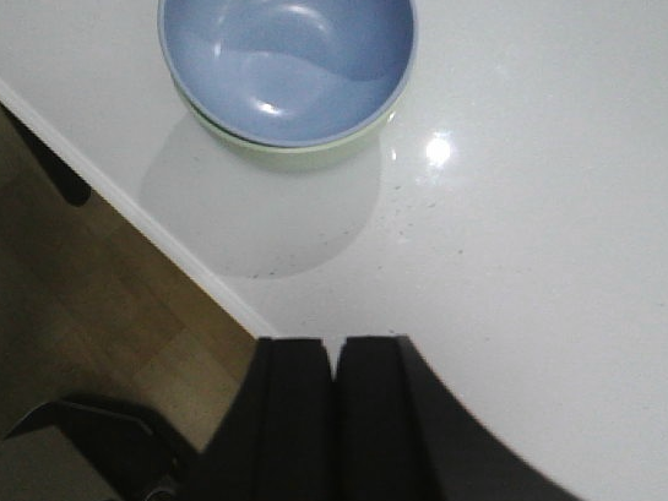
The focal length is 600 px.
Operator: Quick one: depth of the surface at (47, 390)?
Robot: 102.5 cm
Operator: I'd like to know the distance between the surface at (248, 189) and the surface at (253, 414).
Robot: 27.7 cm
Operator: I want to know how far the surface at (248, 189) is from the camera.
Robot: 35.7 cm
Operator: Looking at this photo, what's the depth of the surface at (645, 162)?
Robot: 37.2 cm
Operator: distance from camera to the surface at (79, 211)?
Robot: 115.1 cm
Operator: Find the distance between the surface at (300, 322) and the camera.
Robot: 32.8 cm
